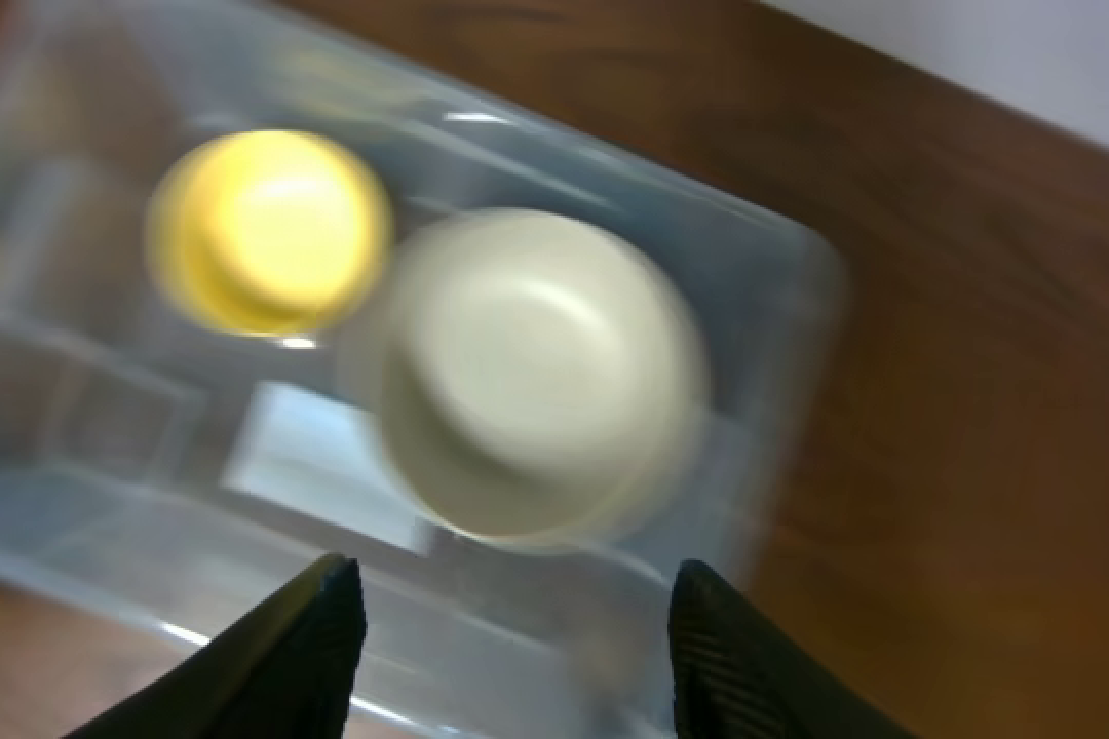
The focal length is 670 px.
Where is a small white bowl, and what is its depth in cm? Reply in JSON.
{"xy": [528, 362], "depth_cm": 38.3}
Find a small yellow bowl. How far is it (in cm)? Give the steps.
Position in the image: (270, 212)
Endpoints: (146, 234), (387, 234)
Apparent span = 387 - 146 = 241 px
Physical span: about 15.6 cm
Depth = focal length * physical span / apparent span = 670 * 15.6 / 241 = 43.4 cm
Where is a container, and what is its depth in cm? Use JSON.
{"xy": [118, 454], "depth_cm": 41.3}
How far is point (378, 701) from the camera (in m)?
0.411
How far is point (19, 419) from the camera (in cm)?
36.9
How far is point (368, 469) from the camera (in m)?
0.420
